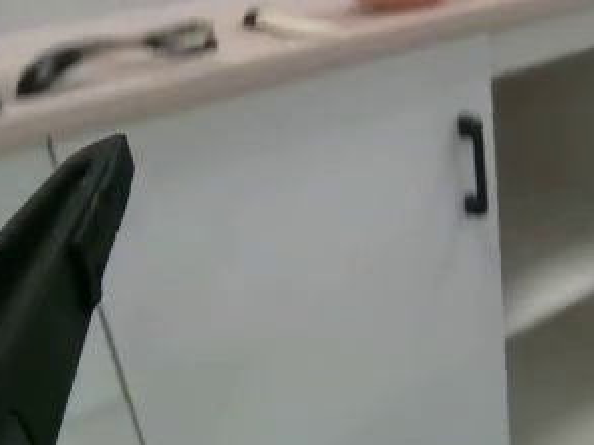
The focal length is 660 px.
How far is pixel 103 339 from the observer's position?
0.51m

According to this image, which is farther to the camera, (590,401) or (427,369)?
(590,401)

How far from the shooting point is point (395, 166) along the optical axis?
1.946 feet

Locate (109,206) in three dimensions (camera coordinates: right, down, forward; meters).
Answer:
(-0.033, -0.003, 0.120)

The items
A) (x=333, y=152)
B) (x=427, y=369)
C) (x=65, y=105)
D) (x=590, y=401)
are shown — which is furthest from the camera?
(x=590, y=401)

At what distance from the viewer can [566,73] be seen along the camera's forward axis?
968 millimetres

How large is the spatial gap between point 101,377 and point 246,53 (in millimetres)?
277

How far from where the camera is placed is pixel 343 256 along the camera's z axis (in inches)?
23.43

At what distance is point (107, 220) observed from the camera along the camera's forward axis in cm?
11.9

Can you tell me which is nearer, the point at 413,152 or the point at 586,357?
the point at 413,152

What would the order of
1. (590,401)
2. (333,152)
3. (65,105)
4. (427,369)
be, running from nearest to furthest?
(65,105) → (333,152) → (427,369) → (590,401)

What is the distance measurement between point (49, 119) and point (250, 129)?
0.15 metres

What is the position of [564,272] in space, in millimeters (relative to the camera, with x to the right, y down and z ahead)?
(343, 64, 821)

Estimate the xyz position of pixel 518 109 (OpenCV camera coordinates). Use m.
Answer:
(0.375, -0.191, 1.081)

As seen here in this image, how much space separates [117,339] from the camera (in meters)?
0.52

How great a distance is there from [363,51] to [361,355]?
0.951 feet

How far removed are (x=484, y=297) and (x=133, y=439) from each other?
1.233 feet

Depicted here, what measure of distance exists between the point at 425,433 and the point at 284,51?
44.4 cm

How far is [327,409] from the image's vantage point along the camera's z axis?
639 mm

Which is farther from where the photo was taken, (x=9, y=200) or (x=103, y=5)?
(x=103, y=5)

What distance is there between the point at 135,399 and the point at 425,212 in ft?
1.01

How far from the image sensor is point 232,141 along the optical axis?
51.4cm

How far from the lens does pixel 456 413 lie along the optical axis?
0.73m
